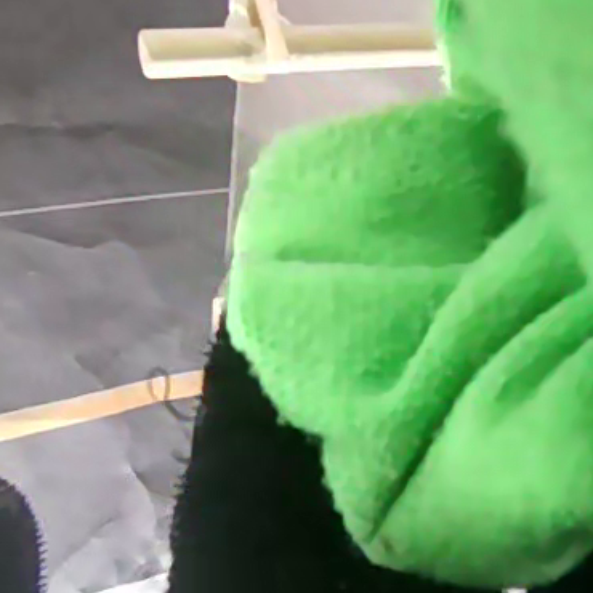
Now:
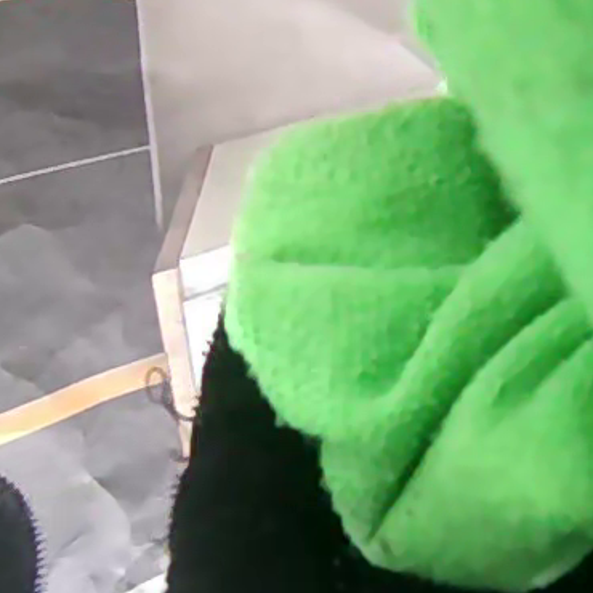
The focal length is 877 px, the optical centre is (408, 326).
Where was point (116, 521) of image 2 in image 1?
[145, 512]
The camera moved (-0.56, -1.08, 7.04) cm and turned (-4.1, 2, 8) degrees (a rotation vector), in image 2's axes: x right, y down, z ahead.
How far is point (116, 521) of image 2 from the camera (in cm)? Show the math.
Same point in image 1: (145, 512)
Lens distortion: small
With the camera's turn undone = (145, 512) rotated by (4.1, -2, -8) degrees = (139, 486)
Parallax in y = 486 - 521 = -35 px
Pixels from centre = 486 - 326 = 160 px
Depth = (focal length * move down - pixels from centre * move ahead) / parallax = (877 * (-1.08) - 160 * 7.04) / (-35) = (-947.16 - 1126.4) / (-35) = -2073.56 / (-35) = 59.2 cm
